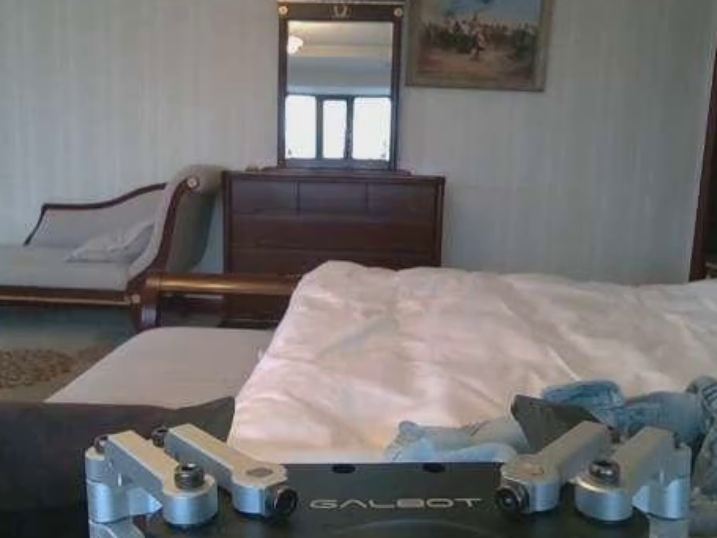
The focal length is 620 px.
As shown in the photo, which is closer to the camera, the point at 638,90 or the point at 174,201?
the point at 174,201

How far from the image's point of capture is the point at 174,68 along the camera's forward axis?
360.1cm

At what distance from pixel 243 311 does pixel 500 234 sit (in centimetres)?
159.3

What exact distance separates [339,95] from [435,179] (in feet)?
2.72

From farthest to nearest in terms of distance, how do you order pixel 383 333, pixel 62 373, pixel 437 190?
pixel 437 190 > pixel 62 373 > pixel 383 333

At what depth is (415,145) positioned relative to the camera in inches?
144.70

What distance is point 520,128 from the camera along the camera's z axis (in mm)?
3661

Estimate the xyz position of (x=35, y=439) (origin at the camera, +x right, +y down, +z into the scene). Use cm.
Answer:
(-32.4, 17.1, 61.4)

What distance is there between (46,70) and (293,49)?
1474 mm

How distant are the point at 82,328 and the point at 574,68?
311.6cm

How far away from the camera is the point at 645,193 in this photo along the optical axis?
3718mm

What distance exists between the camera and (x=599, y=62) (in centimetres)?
360.2

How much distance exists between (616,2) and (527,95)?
2.338 ft

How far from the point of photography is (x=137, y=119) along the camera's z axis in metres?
3.65

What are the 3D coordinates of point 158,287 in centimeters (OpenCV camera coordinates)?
(-58.8, 5.5, 181.2)

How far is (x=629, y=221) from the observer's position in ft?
12.29

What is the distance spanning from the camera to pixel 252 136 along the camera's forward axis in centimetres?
366.2

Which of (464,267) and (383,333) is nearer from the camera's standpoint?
(383,333)

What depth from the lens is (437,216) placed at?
3.26 m

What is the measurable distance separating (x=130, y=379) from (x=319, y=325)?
0.49m

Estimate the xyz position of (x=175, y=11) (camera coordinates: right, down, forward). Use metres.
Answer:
(-1.057, -1.487, 3.552)

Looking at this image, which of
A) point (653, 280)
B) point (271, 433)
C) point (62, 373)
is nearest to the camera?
point (271, 433)

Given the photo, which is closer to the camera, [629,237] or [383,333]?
[383,333]
